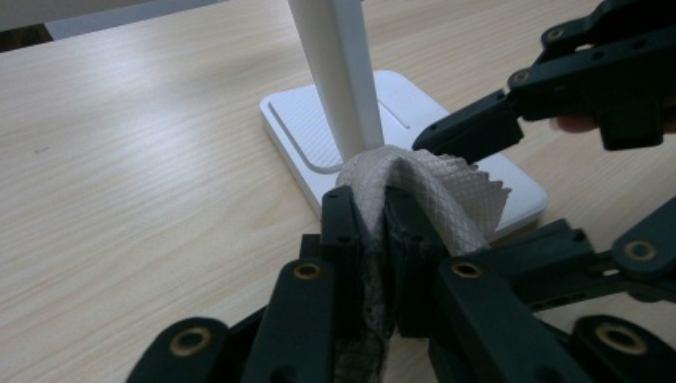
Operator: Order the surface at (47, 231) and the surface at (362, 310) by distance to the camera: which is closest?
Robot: the surface at (362, 310)
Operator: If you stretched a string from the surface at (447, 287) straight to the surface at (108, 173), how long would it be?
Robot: 24.2 cm
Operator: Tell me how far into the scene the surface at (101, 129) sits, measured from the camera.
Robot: 26.5 cm
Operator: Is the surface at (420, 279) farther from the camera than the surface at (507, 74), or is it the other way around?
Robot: the surface at (507, 74)
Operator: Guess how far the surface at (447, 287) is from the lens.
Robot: 6.5 cm
